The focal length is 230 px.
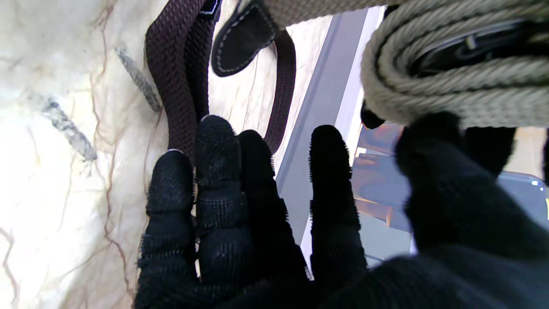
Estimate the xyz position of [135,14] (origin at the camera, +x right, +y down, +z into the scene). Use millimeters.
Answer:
(-90, -91, 150)

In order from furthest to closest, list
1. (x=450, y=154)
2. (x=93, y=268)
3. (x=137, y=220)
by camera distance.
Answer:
(x=137, y=220) > (x=93, y=268) > (x=450, y=154)

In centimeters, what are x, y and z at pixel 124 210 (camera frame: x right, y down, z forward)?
(-11.0, 4.1, 17.0)

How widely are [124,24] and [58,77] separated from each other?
0.170ft

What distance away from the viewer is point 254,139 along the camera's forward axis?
11.2 cm

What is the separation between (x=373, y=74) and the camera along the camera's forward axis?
3.71 inches

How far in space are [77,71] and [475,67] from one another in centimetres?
18.3

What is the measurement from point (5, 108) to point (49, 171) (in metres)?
0.04

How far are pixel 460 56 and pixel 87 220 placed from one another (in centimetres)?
21.0

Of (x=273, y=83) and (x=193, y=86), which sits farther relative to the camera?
(x=273, y=83)

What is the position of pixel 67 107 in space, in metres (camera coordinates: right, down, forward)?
(-0.113, -0.026, 0.126)

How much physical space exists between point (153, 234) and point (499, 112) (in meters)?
0.13

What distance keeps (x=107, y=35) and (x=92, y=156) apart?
7.3 cm

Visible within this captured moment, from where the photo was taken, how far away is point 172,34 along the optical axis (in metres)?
0.15

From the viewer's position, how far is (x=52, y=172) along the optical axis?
12.5 centimetres

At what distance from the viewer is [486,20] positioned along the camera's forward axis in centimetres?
7.4

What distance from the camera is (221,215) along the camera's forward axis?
0.09 metres

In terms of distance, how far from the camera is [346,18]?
0.63m

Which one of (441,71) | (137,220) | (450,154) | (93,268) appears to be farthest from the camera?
(137,220)

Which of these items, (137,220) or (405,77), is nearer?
(405,77)

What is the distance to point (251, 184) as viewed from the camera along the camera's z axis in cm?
10.3

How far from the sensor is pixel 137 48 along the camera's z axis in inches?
6.14
